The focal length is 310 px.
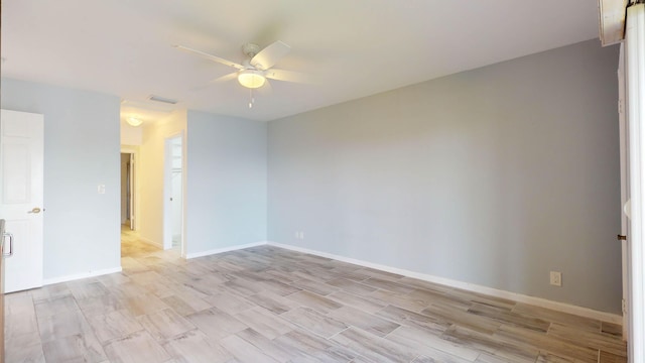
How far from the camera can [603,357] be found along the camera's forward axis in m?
2.16

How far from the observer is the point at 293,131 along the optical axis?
225 inches

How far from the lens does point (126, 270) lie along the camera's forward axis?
4.33m

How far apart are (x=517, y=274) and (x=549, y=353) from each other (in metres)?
1.02

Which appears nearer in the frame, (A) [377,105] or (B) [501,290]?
(B) [501,290]

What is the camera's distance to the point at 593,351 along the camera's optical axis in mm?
2229

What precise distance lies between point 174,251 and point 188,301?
2.68 metres

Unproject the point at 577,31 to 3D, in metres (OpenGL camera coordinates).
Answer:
(2.18, 1.28, -2.61)

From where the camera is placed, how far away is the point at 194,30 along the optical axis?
2566 mm

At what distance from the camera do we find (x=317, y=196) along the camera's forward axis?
207 inches

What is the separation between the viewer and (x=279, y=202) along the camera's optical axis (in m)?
5.98

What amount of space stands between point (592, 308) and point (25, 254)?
591 cm

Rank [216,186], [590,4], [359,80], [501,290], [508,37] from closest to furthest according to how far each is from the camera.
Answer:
[590,4]
[508,37]
[501,290]
[359,80]
[216,186]

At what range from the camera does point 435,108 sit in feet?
12.3

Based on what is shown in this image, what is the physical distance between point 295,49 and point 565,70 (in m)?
2.55

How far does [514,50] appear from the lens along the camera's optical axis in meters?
2.98

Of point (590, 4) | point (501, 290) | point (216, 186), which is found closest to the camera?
point (590, 4)

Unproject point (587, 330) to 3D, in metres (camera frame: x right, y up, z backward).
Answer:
(2.18, -1.22, -2.52)

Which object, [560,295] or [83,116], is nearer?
[560,295]

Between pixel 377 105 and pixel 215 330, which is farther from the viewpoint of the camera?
pixel 377 105

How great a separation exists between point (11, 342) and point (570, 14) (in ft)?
16.5

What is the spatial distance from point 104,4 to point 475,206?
12.5 feet

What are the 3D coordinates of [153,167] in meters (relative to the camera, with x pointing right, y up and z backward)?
(-3.41, 0.27, -6.16)
